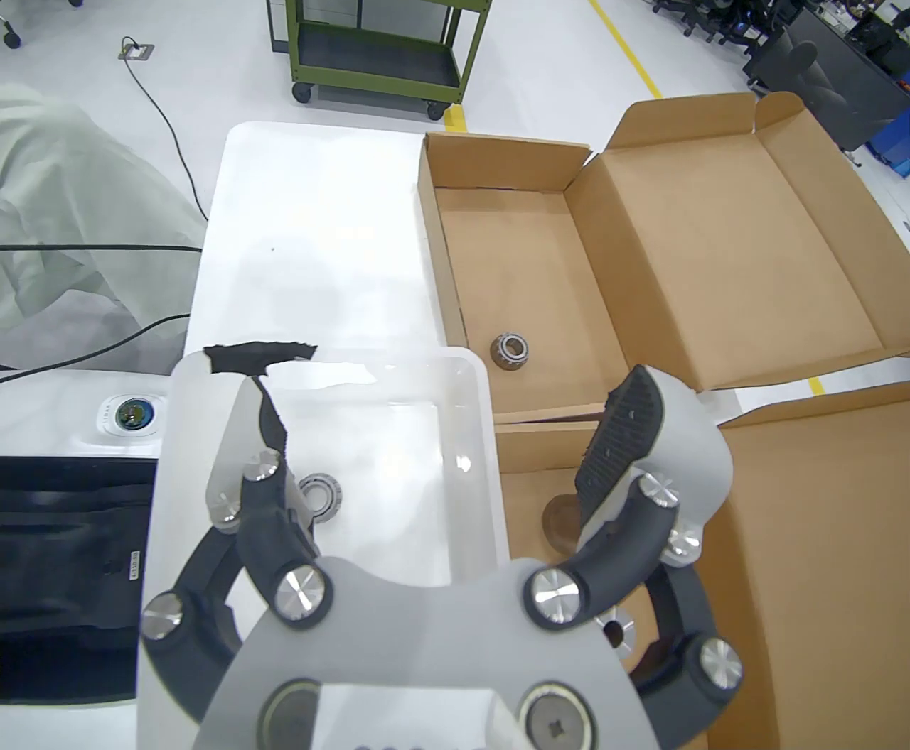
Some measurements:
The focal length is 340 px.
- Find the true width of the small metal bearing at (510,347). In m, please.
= 0.037
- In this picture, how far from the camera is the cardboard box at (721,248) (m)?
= 0.341
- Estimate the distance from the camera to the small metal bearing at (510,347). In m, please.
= 0.349
